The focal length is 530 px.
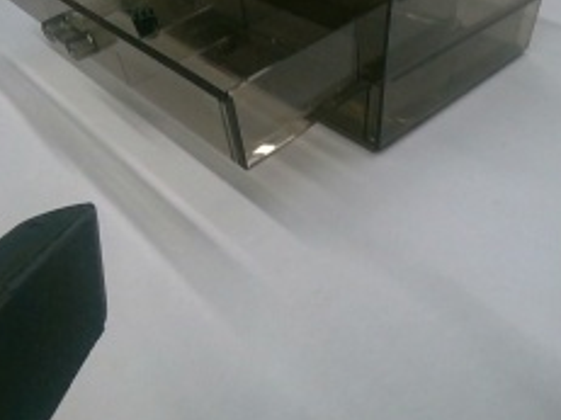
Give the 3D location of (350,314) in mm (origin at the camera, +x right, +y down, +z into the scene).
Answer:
(24, 35, 179)

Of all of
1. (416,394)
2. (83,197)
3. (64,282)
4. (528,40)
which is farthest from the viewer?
(528,40)

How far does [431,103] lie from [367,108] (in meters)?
0.04

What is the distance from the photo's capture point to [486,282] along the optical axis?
0.611ft

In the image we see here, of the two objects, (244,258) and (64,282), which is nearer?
(64,282)

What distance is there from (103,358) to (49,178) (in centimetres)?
10.1

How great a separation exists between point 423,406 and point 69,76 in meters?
0.26

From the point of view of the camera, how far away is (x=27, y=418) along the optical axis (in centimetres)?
6.9

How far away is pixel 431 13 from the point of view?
0.21m

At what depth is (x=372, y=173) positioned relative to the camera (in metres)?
0.23

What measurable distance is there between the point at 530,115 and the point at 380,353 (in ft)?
0.52

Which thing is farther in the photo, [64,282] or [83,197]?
[83,197]

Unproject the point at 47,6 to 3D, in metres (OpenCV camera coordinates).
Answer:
(-0.114, -0.100, 0.254)

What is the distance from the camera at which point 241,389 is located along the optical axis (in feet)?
0.53

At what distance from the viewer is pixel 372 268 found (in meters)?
0.19

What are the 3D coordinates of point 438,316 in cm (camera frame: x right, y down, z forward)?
(5.3, 3.5, 17.7)

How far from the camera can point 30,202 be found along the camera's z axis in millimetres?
224

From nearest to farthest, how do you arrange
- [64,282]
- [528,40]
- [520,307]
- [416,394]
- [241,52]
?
[64,282], [416,394], [520,307], [241,52], [528,40]

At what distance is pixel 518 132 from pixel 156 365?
19.2cm

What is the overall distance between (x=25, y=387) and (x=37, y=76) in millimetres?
279

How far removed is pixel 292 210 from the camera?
215 millimetres

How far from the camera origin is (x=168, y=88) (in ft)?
0.64

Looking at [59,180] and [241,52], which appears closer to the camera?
[59,180]
